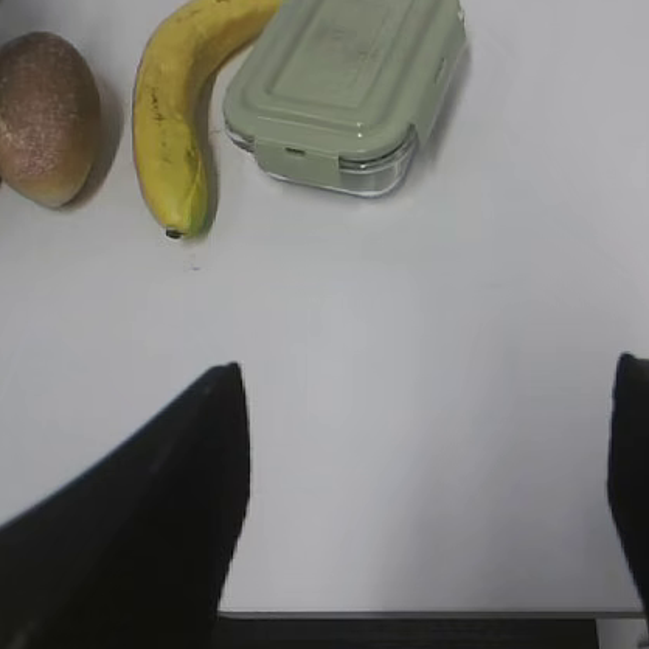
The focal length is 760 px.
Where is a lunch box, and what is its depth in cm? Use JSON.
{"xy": [347, 76], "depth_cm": 39.5}
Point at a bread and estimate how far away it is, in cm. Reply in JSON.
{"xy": [36, 117], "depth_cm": 39.9}
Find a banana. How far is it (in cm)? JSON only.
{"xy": [176, 100], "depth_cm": 43.0}
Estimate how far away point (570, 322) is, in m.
0.376
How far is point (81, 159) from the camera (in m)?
0.416
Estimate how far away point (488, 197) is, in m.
0.421
